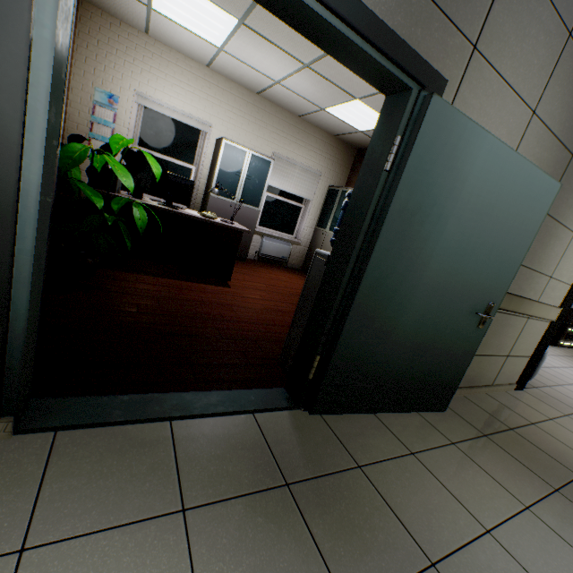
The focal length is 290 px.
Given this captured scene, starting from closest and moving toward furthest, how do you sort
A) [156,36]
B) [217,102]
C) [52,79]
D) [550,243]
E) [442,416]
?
[52,79] → [442,416] → [550,243] → [156,36] → [217,102]

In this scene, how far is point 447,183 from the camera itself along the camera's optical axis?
1.71m

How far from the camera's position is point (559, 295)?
3.36 meters

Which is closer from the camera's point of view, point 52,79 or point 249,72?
point 52,79

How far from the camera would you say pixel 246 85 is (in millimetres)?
5438

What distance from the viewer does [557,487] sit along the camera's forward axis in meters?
2.07

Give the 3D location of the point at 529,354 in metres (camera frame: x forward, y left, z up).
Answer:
(3.59, -3.05, -0.85)

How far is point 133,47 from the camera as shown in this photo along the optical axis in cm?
468

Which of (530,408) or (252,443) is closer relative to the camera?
(252,443)

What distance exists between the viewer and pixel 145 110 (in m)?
5.18

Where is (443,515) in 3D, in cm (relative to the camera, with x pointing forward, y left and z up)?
(154, -84, -123)

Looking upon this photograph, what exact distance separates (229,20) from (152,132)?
8.34 ft

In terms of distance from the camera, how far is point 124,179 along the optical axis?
8.37 ft

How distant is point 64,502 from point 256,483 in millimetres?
768

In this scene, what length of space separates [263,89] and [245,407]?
18.8 ft

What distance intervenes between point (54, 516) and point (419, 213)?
216 centimetres

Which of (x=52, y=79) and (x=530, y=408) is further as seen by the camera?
(x=530, y=408)

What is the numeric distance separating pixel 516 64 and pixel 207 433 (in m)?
2.89

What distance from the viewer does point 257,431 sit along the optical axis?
66.8 inches

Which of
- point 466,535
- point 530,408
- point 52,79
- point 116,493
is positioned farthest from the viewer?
point 530,408

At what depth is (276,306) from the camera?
404 cm

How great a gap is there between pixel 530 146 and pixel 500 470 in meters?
2.39

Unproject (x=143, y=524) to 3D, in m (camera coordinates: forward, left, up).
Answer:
(1.08, 0.54, -0.90)
